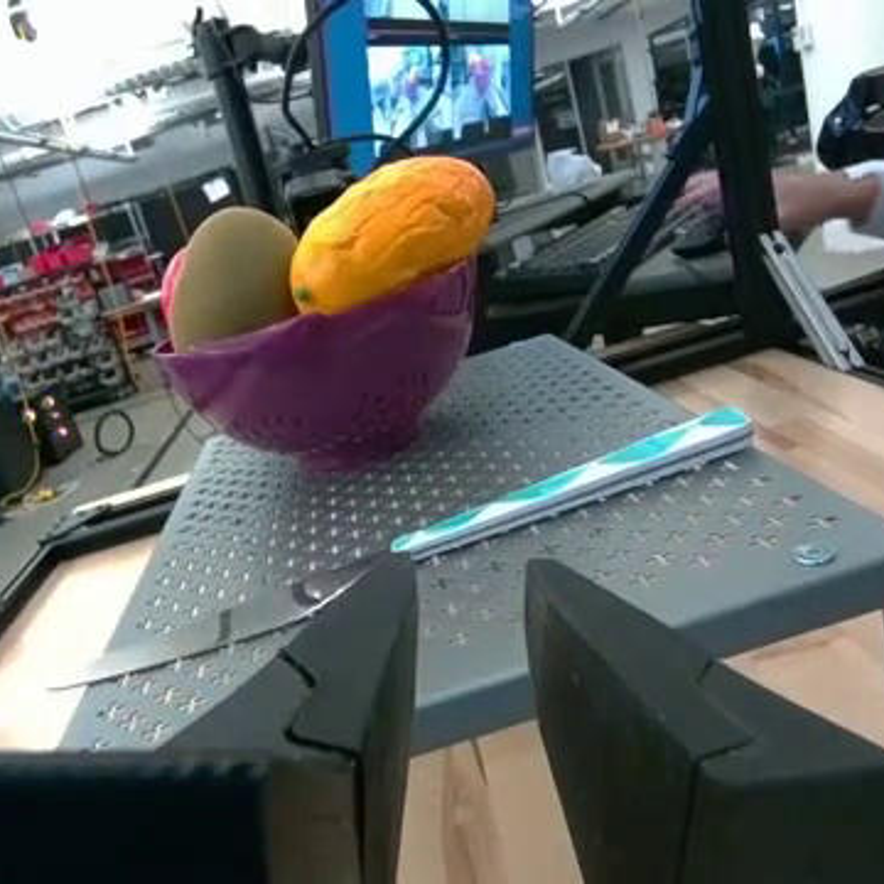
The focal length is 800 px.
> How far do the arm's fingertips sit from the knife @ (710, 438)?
6.5 inches.
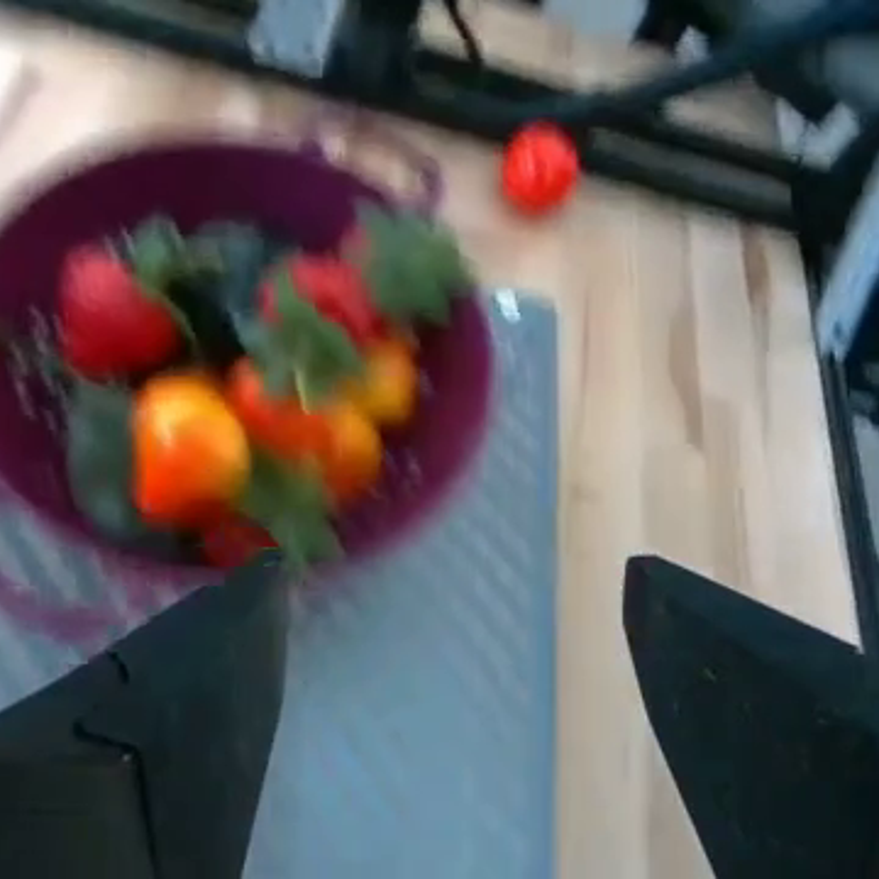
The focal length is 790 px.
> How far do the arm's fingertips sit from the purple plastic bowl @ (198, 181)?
8.1 inches.
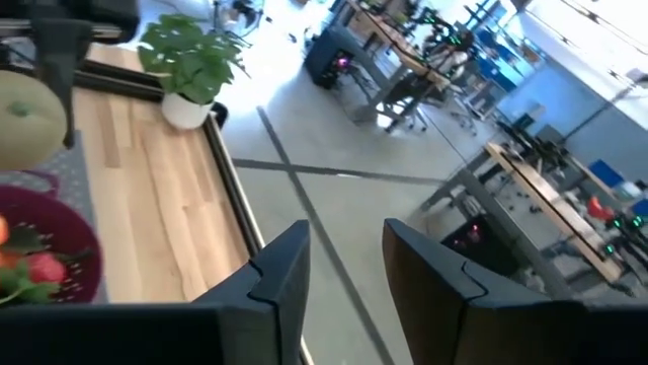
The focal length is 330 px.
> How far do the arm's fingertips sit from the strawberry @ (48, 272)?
9.6 inches.
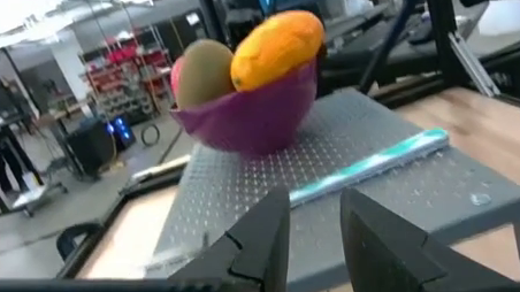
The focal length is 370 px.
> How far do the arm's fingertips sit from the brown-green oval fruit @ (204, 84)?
9.5 inches.
